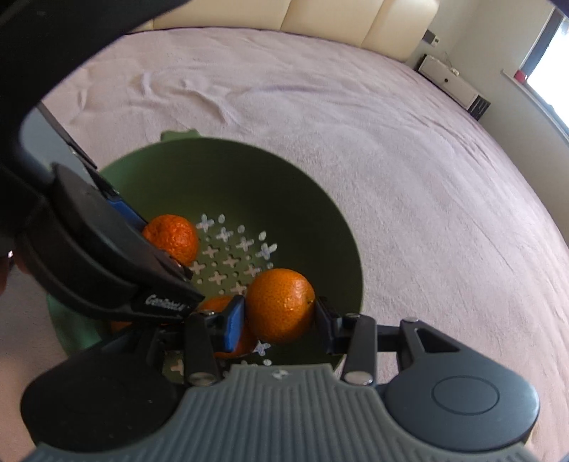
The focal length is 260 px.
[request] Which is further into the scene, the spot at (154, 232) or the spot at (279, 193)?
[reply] The spot at (279, 193)
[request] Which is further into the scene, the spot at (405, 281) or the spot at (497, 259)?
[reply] The spot at (497, 259)
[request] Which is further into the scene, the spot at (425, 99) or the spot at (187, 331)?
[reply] The spot at (425, 99)
